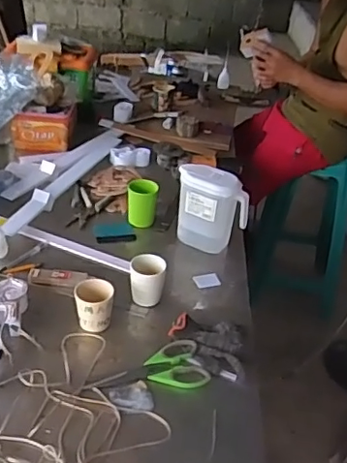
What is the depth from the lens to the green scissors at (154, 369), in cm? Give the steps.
Edges: (87, 383), (206, 383)
Physical span across the line of sight ≈ 21.9 cm
Apparent span = 206 − 87 = 119 px
Focal length ≈ 540 px
Depth = focal length × physical span ÷ apparent span = 540 × 21.9 ÷ 119 = 99.4 cm
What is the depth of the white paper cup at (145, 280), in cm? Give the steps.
Edges: (148, 253), (148, 307)
Physical span across the line of sight ≈ 11.4 cm
Apparent span = 307 − 253 = 54 px
Depth = focal length × physical span ÷ apparent span = 540 × 11.4 ÷ 54 = 114.0 cm
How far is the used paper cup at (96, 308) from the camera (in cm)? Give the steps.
Edges: (93, 277), (93, 333)
Physical span across the line of sight ≈ 10.9 cm
Apparent span = 333 − 277 = 56 px
Depth = focal length × physical span ÷ apparent span = 540 × 10.9 ÷ 56 = 105.1 cm
